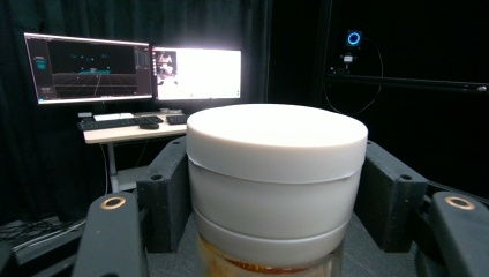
Give three numbers, x, y, z, in inches: the position of the white lid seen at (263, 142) relative to the camera, with axes x forward, y left, z up. Answer: (2.5, -0.2, 0.0)
Measured from the camera, what are the coordinates of the monitor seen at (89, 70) along x forward, y left, z up? Please use inches. Answer: (59.5, 37.1, 16.2)
